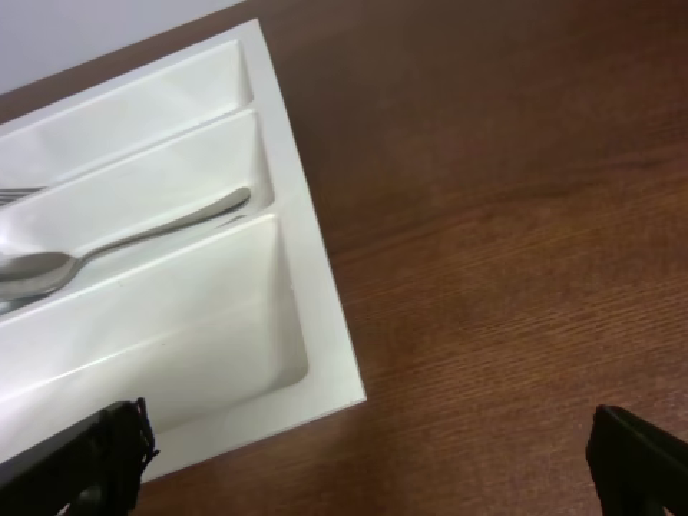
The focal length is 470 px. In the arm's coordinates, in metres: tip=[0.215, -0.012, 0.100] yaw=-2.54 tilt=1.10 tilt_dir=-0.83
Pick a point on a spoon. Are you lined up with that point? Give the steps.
Spoon: pixel (30, 274)
Where the gripper would land, going straight down: (434, 514)
Error right in the picture ≈ -0.255 m
Error up in the picture ≈ 0.145 m
Picture right, in the arm's axes = (cos(yaw), sin(yaw)) = (cos(-2.54), sin(-2.54)) = (-0.824, -0.566)
Picture up, in the arm's axes = (-sin(yaw), cos(yaw)) = (0.566, -0.824)
Move = error right * picture right + error up * picture up = -0.255 * (-0.824, -0.566) + 0.145 * (0.566, -0.824) = (0.292, 0.025) m
Target = tip + move = (0.215, -0.012) + (0.292, 0.025) = (0.507, 0.013) m
Length of the move = sqrt(0.292^2 + 0.025^2) = 0.293 m
Lined up (within 0.02 m)? 0.293 >= 0.02, so no
